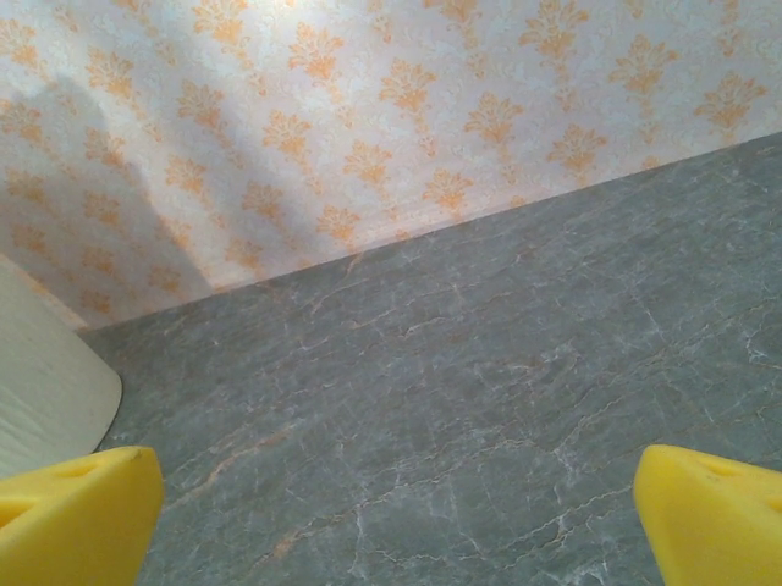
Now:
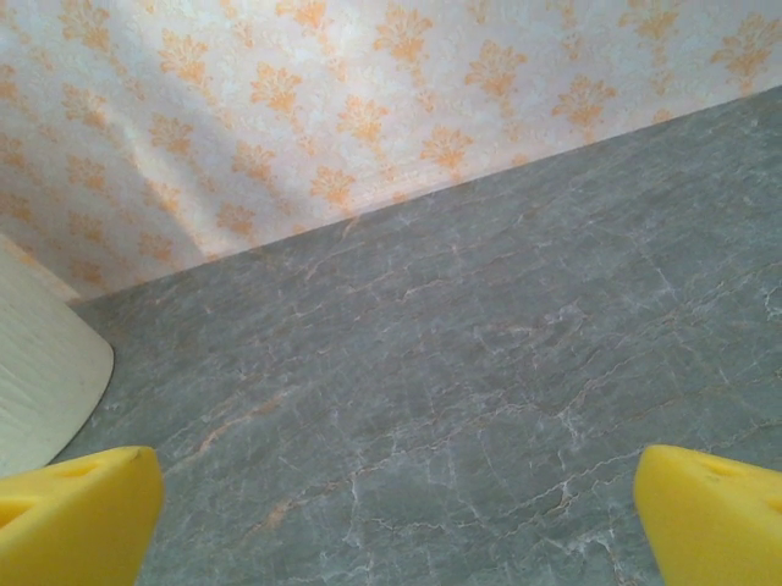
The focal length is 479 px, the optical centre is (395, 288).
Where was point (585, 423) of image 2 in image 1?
[580, 458]
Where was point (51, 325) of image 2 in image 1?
[65, 356]
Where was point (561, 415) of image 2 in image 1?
[557, 451]
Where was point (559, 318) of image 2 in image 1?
[554, 356]
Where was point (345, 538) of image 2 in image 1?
[350, 570]
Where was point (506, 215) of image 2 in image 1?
[504, 255]
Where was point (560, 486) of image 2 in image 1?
[556, 520]
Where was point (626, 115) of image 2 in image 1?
[617, 161]
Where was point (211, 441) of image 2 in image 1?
[219, 472]
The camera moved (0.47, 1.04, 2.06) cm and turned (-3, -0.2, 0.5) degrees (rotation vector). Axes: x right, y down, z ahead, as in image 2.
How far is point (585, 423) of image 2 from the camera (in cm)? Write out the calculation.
Match in image 1: (580, 458)
Lens distortion: small
Corrected for the turn = (580, 458) rotated by (3, 0.2, -0.5) degrees = (580, 429)
Parallax in y = 429 - 423 = 6 px, too small to triangulate
Depth by eye ~ 28.9 cm
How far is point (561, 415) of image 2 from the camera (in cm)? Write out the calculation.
Match in image 1: (557, 451)
Lens distortion: small
Corrected for the turn = (557, 451) rotated by (3, 0.2, -0.5) degrees = (558, 422)
Parallax in y = 422 - 415 = 7 px, too small to triangulate
Depth by eye ~ 29.8 cm
